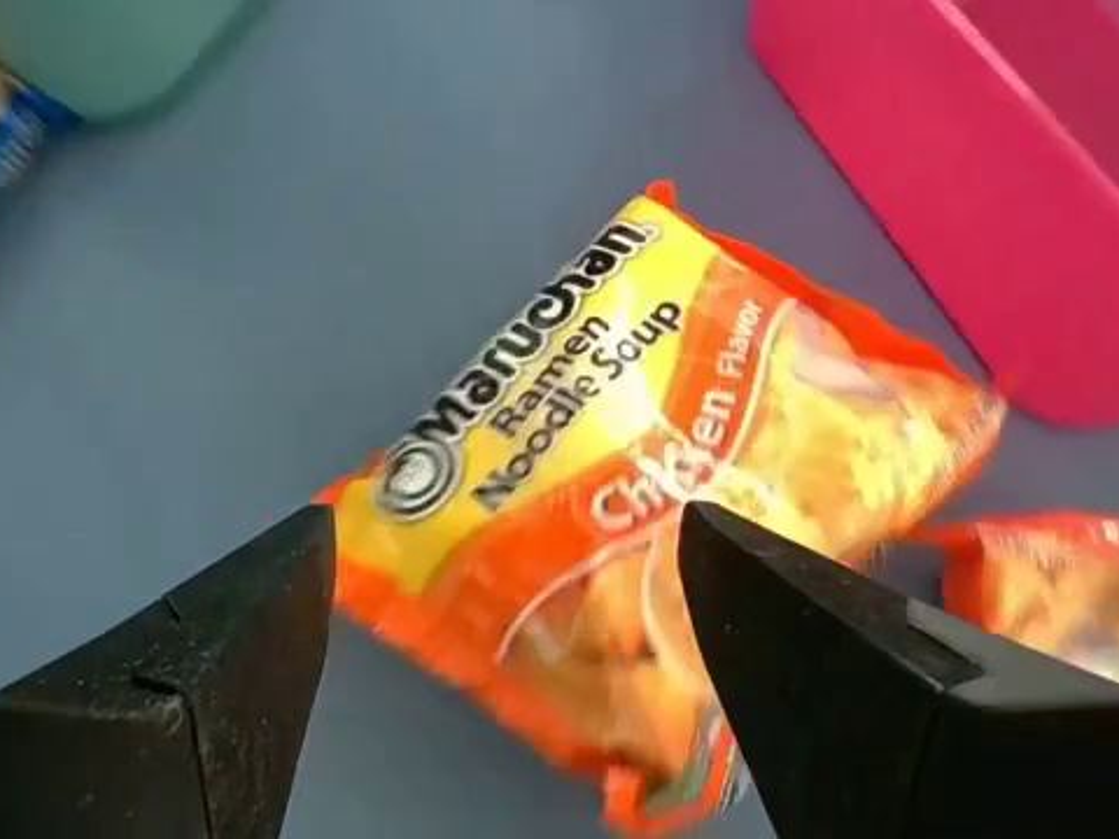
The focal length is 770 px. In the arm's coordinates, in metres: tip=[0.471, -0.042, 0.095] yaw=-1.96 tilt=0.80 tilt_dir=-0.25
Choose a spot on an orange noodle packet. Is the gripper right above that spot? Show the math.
Orange noodle packet: pixel (1073, 581)
Spot straight below the gripper: (541, 617)
Error right in the picture ≈ 0.111 m
Error up in the picture ≈ 0.008 m
Picture right, in the arm's axes = (cos(yaw), sin(yaw)) = (cos(-1.96), sin(-1.96)) = (-0.379, -0.925)
Picture up, in the arm's axes = (-sin(yaw), cos(yaw)) = (0.925, -0.379)
Move = error right × picture right + error up × picture up = 0.111 × (-0.379, -0.925) + 0.008 × (0.925, -0.379) = (-0.035, -0.106) m
New position = tip + move = (0.471, -0.042) + (-0.035, -0.106) = (0.436, -0.148) m
Length of the move = √((-0.035)² + (-0.106)²) = 0.112 m
Lined up (within 0.02 m)? 0.112 ≥ 0.02, so no
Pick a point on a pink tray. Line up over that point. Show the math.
Pink tray: pixel (1005, 113)
Spot straight below the gripper: (541, 617)
Error right in the picture ≈ 0.105 m
Error up in the picture ≈ 0.100 m
Picture right, in the arm's axes = (cos(yaw), sin(yaw)) = (cos(-1.96), sin(-1.96)) = (-0.379, -0.925)
Picture up, in the arm's axes = (-sin(yaw), cos(yaw)) = (0.925, -0.379)
Move = error right × picture right + error up × picture up = 0.105 × (-0.379, -0.925) + 0.100 × (0.925, -0.379) = (0.053, -0.135) m
New position = tip + move = (0.471, -0.042) + (0.053, -0.135) = (0.524, -0.177) m
Length of the move = √(0.053² + (-0.135)²) = 0.145 m
Already lined up (within 0.02 m)? 0.145 ≥ 0.02, so no
